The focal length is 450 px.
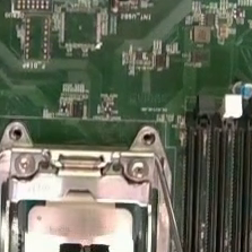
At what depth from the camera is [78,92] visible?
0.619 ft

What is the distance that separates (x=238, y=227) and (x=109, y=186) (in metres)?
0.056

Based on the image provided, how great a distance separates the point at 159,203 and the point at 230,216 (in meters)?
0.029

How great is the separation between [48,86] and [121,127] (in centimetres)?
3.5

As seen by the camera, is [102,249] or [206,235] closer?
[102,249]

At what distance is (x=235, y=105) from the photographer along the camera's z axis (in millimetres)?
179

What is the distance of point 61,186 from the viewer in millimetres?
183

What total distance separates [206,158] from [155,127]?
0.081 feet

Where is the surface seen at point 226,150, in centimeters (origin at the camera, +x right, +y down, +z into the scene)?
(4.1, 1.0, 19.5)

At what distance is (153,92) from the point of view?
19.3 cm

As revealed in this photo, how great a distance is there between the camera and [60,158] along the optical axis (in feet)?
0.602

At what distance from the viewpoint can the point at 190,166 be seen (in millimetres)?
195

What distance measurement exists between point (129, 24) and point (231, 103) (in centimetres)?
5.2

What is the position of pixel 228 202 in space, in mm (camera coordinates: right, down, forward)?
(42, 31, 197)

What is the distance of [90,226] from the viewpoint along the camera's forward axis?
18.4cm

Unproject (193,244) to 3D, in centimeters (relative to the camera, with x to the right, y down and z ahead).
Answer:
(2.7, 4.9, 19.7)

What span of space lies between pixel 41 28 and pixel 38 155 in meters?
0.053

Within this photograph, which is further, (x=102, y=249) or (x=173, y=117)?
(x=173, y=117)

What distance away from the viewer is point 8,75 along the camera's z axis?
184mm

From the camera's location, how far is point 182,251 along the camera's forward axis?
0.196 meters
